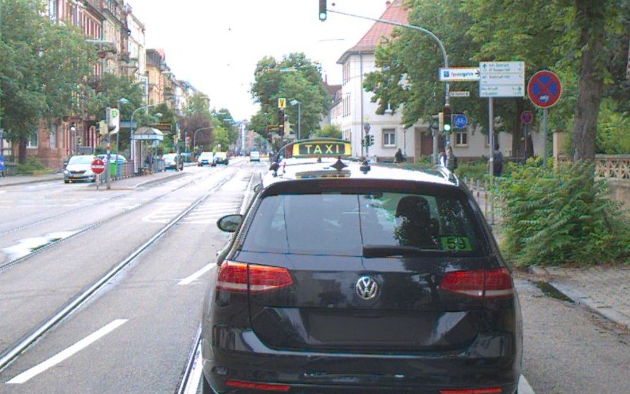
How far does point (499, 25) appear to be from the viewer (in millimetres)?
47638

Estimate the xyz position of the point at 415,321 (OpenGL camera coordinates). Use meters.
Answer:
(0.50, -0.58, -5.82)

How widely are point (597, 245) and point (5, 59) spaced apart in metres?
57.1

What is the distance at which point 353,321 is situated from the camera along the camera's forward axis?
578cm

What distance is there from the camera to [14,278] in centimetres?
1469

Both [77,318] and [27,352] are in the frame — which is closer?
[27,352]

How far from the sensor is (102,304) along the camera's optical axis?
12.2m

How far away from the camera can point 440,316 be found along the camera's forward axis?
5.78m

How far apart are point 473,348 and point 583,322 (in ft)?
19.9

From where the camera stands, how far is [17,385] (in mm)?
7884

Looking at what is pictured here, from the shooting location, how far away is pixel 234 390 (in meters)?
5.83

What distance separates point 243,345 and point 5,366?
336cm

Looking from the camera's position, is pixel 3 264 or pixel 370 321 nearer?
pixel 370 321

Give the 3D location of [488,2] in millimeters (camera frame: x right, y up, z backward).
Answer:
(6839, 7328, -45902)

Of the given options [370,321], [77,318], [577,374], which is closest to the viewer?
[370,321]

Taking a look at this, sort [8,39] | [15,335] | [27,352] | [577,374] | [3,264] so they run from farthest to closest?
1. [8,39]
2. [3,264]
3. [15,335]
4. [27,352]
5. [577,374]

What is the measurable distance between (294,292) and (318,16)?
3250 centimetres

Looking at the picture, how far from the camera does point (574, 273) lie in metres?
16.2

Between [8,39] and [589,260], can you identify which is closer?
[589,260]

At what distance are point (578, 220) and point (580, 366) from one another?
28.4 feet

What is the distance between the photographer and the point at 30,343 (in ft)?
31.9

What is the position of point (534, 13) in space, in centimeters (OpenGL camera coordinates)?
(837, 666, -4423)

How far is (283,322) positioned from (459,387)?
909 mm
